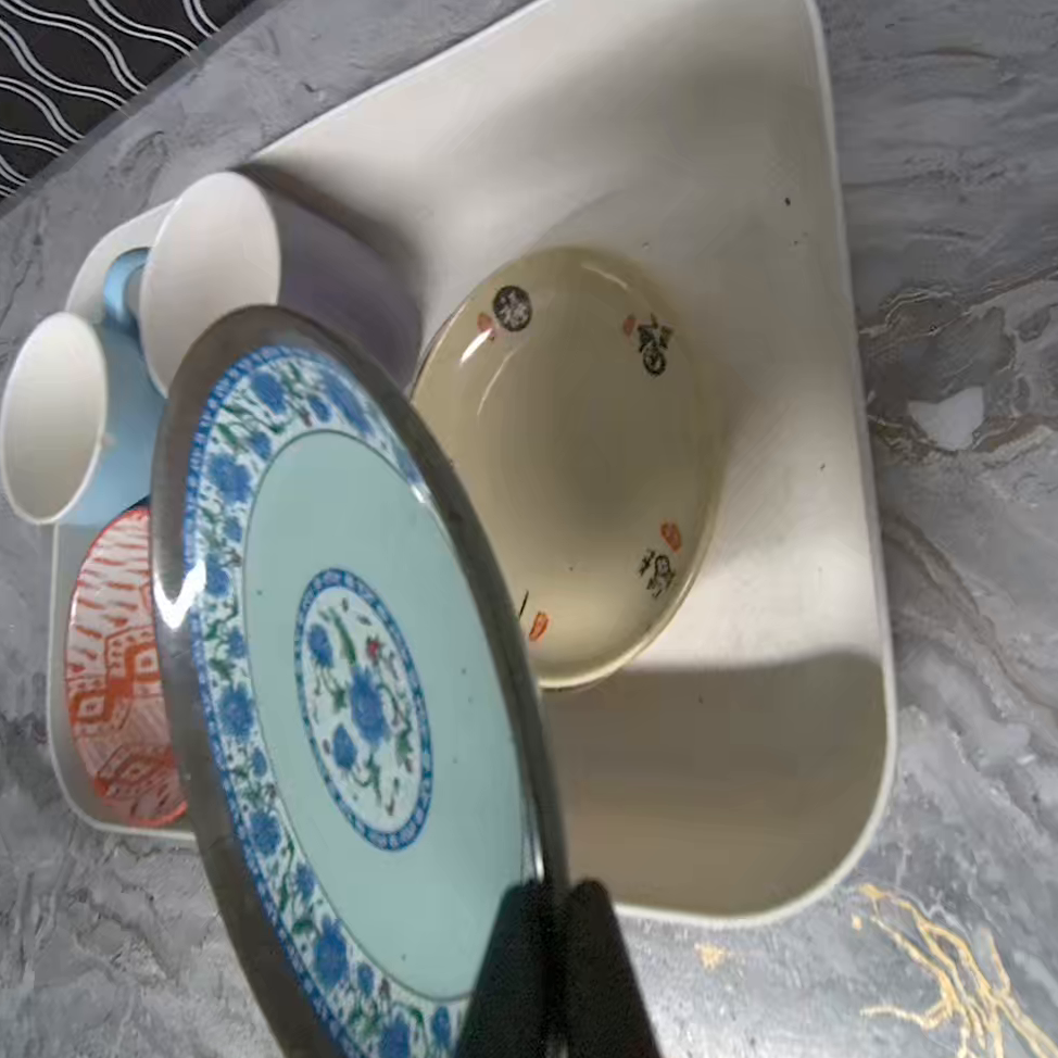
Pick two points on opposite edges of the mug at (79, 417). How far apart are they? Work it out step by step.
Real size ≈ 7.5 cm
Opposite edges: (62, 522), (95, 324)
Apparent size = √((95 − 62)² + (522 − 324)²) = 201 px
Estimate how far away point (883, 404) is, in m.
0.242
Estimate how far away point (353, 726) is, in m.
0.153
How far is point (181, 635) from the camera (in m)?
0.171
